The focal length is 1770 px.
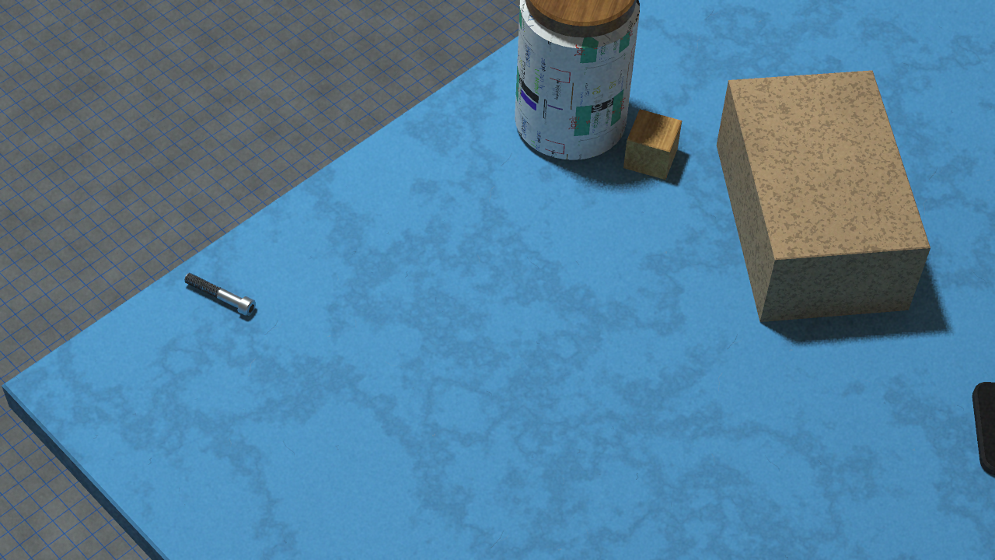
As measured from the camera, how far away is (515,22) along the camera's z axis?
105.68 inches

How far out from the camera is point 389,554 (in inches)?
43.88

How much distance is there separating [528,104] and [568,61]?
0.07 meters

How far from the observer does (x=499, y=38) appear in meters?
2.66

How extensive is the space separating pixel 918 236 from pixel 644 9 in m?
0.34

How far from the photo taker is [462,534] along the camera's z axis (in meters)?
1.12

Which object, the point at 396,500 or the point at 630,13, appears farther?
the point at 630,13

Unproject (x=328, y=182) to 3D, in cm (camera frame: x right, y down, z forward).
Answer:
(-12.4, -7.1, 129.6)

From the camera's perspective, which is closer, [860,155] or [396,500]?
[396,500]

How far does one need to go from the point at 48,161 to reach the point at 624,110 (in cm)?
140.5

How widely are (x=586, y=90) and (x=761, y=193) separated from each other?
145 millimetres

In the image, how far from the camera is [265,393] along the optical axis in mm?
1185

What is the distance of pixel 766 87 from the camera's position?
126.4 cm

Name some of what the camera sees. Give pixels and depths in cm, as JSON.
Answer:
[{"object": "bolt", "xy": [222, 294], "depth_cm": 122.1}, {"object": "box", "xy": [820, 196], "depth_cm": 120.4}]

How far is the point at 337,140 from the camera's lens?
253.4cm

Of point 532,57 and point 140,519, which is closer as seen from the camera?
point 140,519

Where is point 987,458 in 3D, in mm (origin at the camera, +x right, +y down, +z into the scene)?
(320, 116, 1157)

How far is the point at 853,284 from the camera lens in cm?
120.4
